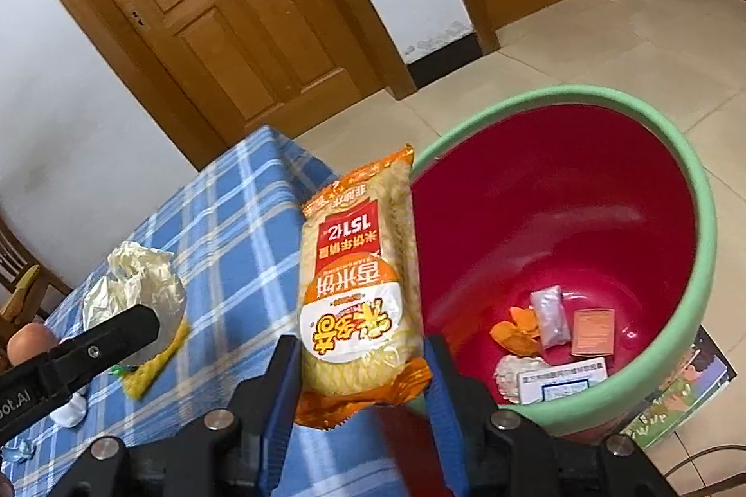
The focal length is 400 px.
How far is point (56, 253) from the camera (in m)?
1.58
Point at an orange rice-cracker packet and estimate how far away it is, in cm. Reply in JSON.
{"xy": [359, 323], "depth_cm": 11.4}
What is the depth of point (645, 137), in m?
0.20
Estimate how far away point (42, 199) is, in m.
1.41
